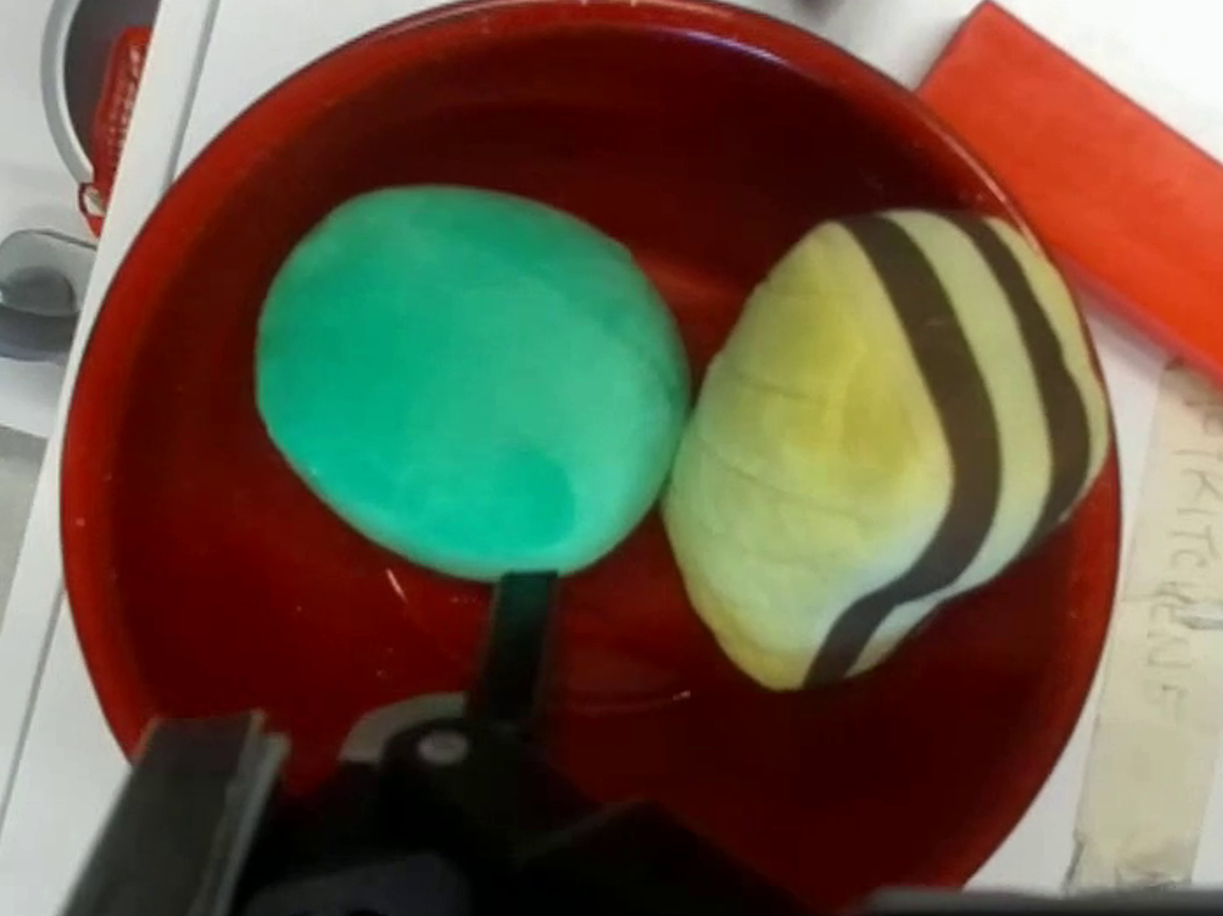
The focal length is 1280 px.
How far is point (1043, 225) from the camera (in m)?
0.225
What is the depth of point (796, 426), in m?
0.169
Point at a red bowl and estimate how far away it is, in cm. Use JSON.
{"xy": [142, 619], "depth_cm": 19.3}
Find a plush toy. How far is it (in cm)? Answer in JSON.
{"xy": [843, 445], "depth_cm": 16.4}
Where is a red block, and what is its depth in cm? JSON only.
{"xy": [1162, 209], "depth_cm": 22.5}
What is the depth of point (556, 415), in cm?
18.4
